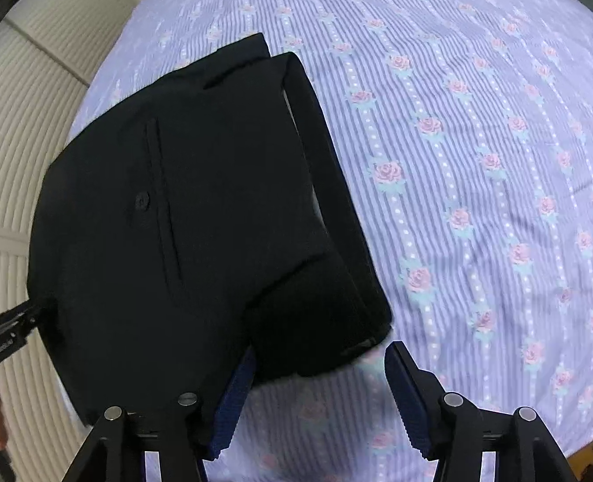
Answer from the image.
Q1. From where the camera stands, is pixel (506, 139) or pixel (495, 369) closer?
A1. pixel (495, 369)

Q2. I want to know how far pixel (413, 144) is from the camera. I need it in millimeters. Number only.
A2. 194

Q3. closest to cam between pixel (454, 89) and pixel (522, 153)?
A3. pixel (522, 153)

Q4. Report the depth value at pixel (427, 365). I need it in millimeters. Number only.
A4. 156

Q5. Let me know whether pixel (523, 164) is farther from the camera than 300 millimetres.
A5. no

